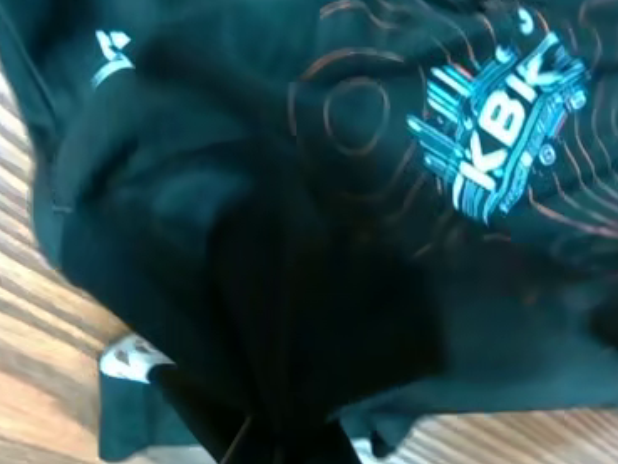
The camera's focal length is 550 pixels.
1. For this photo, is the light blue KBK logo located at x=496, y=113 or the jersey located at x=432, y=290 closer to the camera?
the light blue KBK logo
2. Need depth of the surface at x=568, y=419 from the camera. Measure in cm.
about 30.6cm
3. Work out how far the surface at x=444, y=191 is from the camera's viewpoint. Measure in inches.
about 8.1in
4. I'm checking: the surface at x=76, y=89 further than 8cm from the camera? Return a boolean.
true
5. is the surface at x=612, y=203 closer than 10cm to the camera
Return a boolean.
false
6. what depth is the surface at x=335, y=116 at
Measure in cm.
about 18.0cm
